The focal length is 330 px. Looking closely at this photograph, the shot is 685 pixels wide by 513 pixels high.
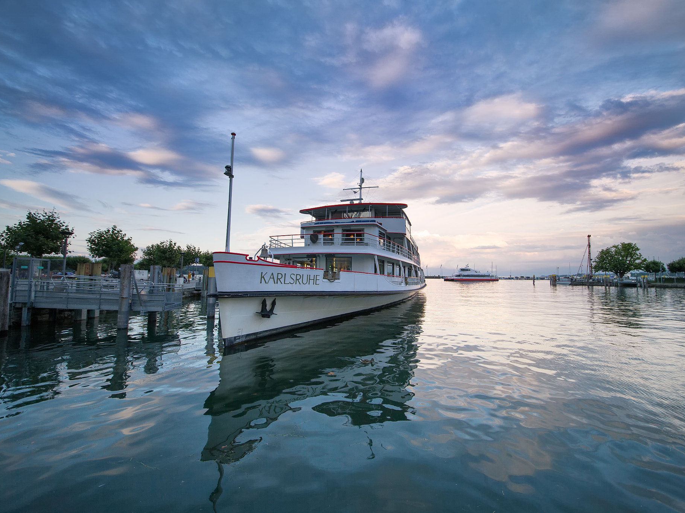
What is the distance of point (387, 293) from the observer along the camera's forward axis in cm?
1845

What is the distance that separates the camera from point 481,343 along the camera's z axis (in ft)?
35.5

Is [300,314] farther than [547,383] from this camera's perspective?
Yes

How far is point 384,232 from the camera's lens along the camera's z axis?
19287mm

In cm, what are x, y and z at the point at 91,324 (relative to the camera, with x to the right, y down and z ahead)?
(-1169, 319, 1588)

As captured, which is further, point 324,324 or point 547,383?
point 324,324

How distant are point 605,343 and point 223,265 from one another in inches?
497

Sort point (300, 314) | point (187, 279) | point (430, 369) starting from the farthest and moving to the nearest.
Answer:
point (187, 279)
point (300, 314)
point (430, 369)

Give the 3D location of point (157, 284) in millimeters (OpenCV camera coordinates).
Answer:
(-7738, 1192, 14160)

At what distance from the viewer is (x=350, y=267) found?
54.6 ft

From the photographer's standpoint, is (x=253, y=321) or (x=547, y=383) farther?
(x=253, y=321)

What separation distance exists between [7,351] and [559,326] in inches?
798

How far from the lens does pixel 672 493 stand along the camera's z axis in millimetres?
3304

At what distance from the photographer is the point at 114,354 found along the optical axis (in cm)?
1006

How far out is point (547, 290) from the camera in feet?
187

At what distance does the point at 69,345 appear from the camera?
11.2 m

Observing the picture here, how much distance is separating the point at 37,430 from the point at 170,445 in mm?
2279

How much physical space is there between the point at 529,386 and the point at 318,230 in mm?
13425

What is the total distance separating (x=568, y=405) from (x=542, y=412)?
700 millimetres

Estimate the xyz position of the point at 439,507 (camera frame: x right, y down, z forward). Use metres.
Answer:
(0.97, 2.52, 3.22)

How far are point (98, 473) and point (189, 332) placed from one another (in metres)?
11.0

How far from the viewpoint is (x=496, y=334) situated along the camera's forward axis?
12.6 m

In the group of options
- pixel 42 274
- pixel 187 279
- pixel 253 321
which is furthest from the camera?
pixel 187 279
